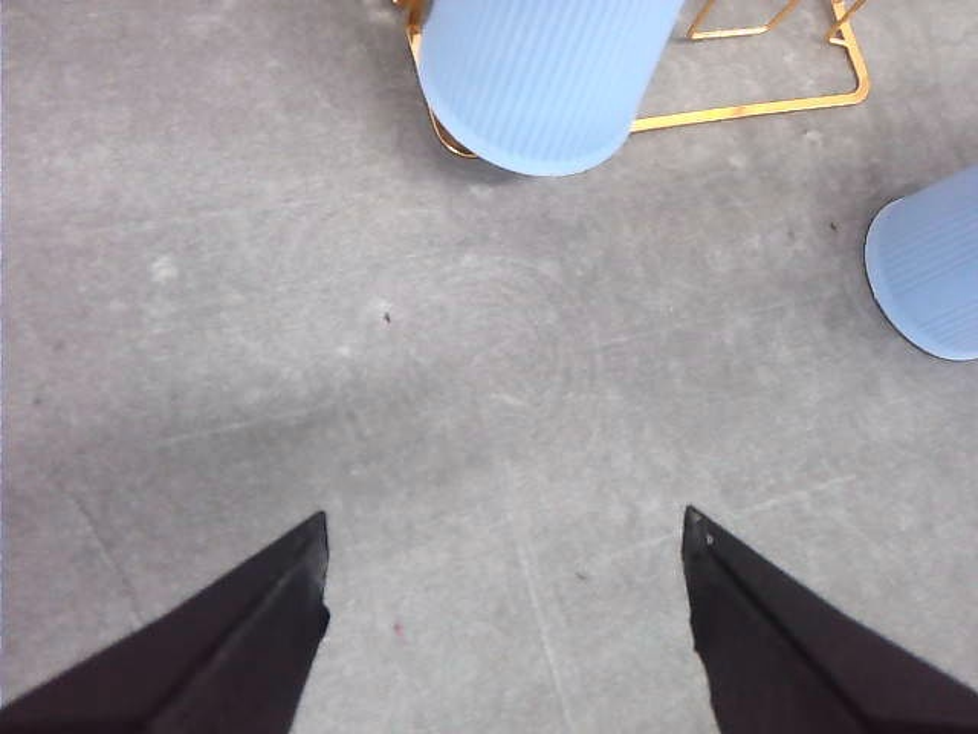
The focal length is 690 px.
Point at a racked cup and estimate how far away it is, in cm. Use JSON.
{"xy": [535, 78], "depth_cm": 21.6}
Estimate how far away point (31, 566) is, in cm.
21.8
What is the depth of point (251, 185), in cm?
26.9
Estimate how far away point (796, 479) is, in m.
0.294
